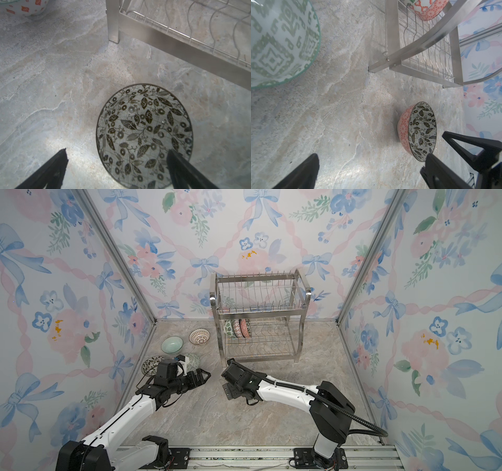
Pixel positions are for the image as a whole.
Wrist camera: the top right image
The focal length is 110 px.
The lateral correction needed for the green geometric bowl near x=260, y=39 is to the left.
Along the gripper's pointing direction, the green geometric bowl near x=260, y=39 lies ahead of the fingertips by 8.4cm.
Measured in the wrist cam image, the green geometric bowl near x=260, y=39's vertical distance from the end effector's aim line is 8.3cm up.
